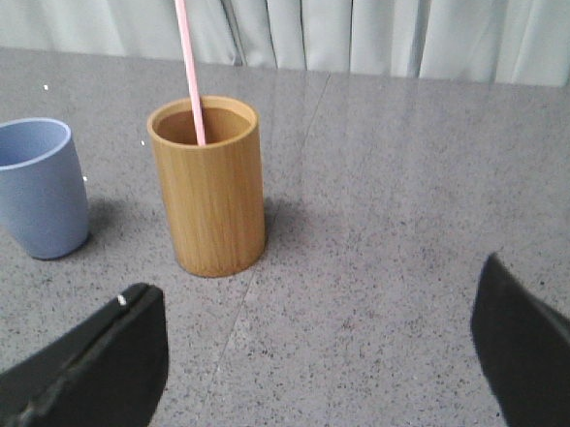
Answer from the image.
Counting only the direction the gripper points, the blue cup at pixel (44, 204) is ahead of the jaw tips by 25 centimeters.
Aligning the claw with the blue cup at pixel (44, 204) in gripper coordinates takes 21 centimeters to the left and 8 centimeters down.
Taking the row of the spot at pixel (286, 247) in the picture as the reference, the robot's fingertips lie below it.
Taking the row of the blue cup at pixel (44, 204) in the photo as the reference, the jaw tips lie below it.
